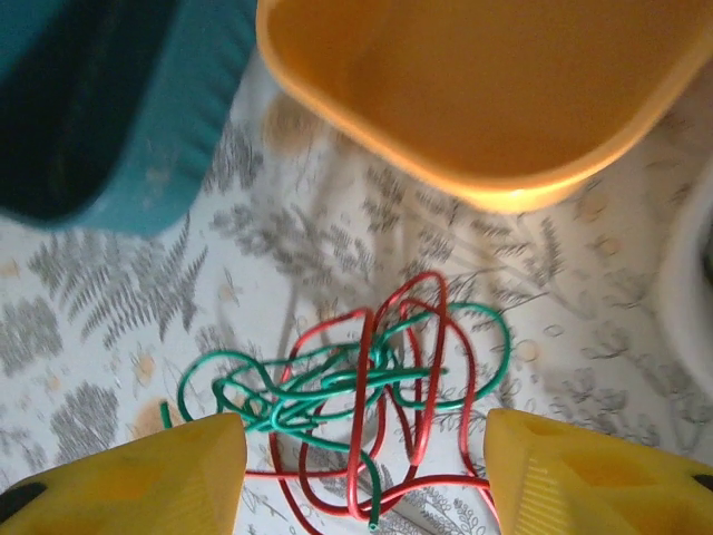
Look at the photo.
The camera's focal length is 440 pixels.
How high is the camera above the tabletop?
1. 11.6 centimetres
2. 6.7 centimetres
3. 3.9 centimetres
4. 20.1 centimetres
4
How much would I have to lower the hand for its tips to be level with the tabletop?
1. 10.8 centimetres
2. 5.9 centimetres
1
